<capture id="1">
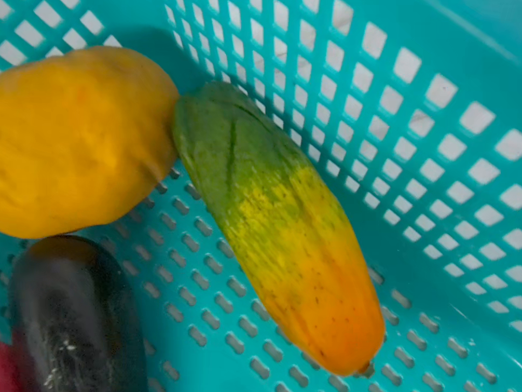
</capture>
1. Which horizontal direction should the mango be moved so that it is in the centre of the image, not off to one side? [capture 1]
Right
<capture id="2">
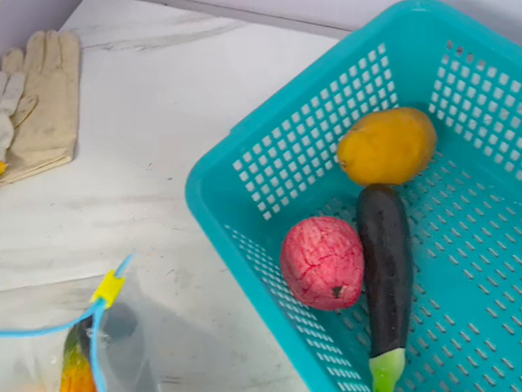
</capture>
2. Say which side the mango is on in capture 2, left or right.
Right
